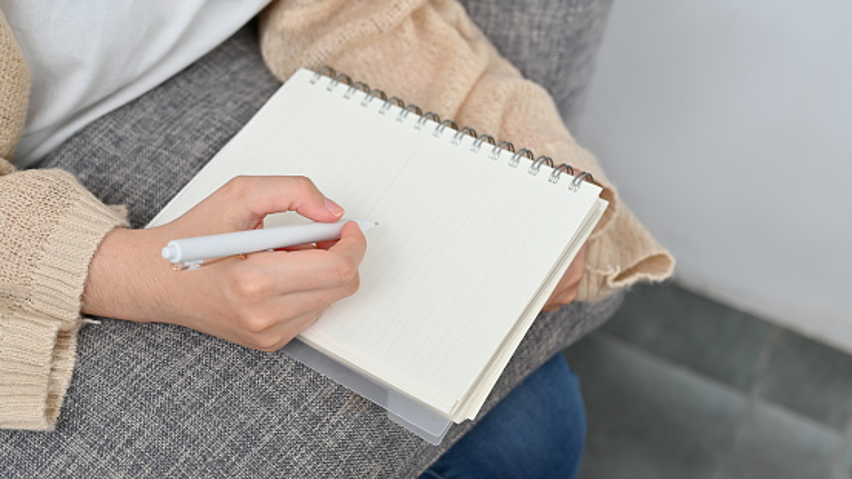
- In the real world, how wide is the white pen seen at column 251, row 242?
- 1.1 centimetres
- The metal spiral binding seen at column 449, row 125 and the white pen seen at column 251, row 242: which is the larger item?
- The metal spiral binding
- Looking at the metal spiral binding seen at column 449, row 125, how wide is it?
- 1.1 centimetres
